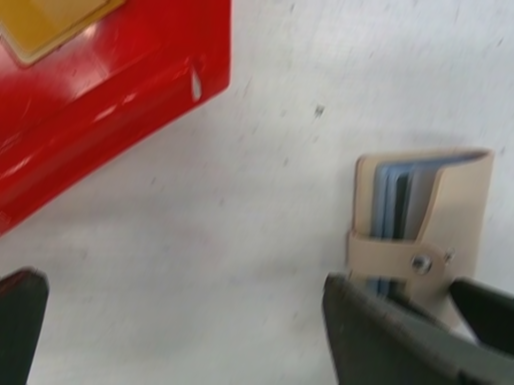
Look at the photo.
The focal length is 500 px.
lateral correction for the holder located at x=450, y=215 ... right
